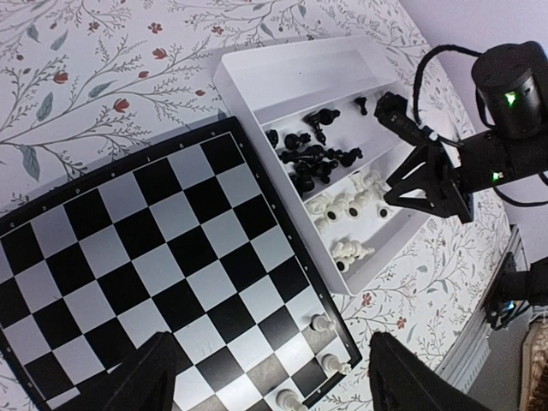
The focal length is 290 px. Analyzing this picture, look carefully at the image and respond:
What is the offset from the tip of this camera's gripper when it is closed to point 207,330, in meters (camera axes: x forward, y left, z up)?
(0.120, 0.051, -0.050)

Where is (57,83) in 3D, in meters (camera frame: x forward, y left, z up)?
(0.211, 0.204, 0.113)

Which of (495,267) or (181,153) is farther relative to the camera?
(495,267)

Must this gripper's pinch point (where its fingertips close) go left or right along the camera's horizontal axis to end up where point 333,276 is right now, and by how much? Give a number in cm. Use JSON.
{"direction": "right", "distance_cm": 5.8}

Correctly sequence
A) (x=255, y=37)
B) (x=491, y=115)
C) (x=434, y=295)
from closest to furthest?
1. (x=491, y=115)
2. (x=255, y=37)
3. (x=434, y=295)

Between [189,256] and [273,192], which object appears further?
[273,192]

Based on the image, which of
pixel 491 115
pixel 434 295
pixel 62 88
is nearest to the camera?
pixel 491 115

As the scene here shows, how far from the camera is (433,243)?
0.385 meters

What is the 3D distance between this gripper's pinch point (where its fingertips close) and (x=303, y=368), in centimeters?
18.1

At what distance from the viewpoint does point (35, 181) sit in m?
0.190

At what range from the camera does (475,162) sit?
0.754ft

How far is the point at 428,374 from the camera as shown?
0.204ft

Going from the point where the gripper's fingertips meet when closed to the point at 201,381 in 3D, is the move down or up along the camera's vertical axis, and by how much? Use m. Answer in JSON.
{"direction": "down", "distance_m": 0.093}

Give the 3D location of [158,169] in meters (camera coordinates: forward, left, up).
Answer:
(0.226, 0.092, 0.026)

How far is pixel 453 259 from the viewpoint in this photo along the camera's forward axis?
402 mm

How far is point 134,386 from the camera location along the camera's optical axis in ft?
0.211

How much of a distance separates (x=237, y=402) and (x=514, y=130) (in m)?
0.324

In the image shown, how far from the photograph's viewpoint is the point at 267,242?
253 mm

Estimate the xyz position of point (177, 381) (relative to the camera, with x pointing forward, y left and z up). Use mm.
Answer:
(193, 74, -142)

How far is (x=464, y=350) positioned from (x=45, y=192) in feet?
1.993

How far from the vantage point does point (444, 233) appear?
403 millimetres

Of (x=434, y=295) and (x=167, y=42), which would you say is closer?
(x=167, y=42)

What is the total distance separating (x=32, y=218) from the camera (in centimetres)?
17.2

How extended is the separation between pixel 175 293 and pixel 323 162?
0.202 m

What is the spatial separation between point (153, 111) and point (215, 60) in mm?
95

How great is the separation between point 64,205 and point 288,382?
0.241 meters

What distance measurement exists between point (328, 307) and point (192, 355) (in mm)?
134
